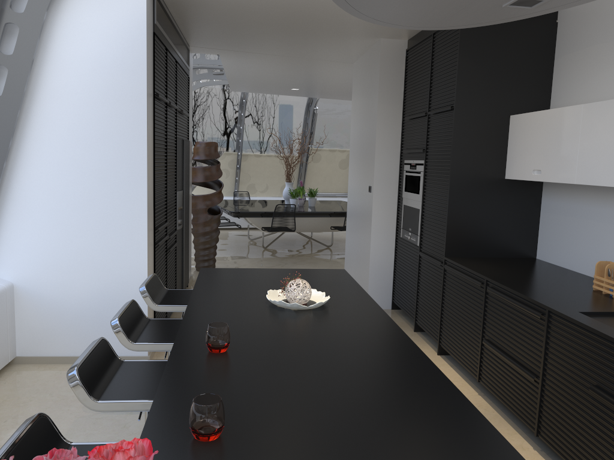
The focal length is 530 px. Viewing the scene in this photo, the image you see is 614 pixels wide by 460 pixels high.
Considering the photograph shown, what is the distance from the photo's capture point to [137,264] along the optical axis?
4048mm

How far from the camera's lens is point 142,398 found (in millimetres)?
1911

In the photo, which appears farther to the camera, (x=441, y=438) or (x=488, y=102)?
(x=488, y=102)

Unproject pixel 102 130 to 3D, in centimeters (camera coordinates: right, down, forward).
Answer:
(-150, -73, 389)

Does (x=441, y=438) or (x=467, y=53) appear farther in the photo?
(x=467, y=53)

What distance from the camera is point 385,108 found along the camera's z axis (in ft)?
18.5

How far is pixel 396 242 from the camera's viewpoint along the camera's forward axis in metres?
5.80

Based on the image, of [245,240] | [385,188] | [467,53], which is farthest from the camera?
[245,240]

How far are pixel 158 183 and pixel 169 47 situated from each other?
134 cm

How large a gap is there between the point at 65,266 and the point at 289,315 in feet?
7.29

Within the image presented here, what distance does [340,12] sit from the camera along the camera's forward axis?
15.2 ft

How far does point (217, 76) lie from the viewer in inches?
383

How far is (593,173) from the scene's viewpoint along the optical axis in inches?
130

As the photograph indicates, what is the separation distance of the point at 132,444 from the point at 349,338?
197cm

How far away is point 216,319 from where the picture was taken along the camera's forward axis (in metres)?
2.50

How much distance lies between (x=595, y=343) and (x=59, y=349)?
3.63m

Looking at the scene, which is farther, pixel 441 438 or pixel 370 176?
pixel 370 176

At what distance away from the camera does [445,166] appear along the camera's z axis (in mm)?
4484

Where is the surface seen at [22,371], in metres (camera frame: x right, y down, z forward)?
(-2.10, 1.04, 3.92)

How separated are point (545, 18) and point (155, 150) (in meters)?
3.30

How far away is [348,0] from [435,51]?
3977 mm

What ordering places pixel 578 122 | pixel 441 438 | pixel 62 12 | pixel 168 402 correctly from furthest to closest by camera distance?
pixel 62 12
pixel 578 122
pixel 168 402
pixel 441 438

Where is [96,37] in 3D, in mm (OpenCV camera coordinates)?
(-1505, -1380, 3807)
